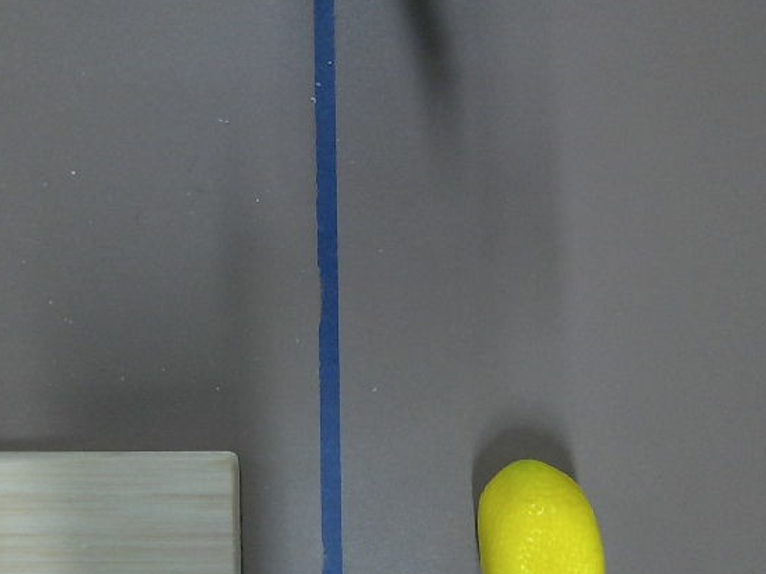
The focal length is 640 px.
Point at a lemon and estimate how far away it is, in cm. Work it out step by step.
Location: (541, 551)
Endpoints: (479, 548), (602, 548)
Apparent span = 602 − 479 = 123 px
True span ≈ 5.3 cm
Distance from the camera = focal length × true span ÷ apparent span = 640 × 5.3 ÷ 123 = 27.6 cm
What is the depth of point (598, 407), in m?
0.322
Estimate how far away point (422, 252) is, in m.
0.320
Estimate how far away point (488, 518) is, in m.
0.296
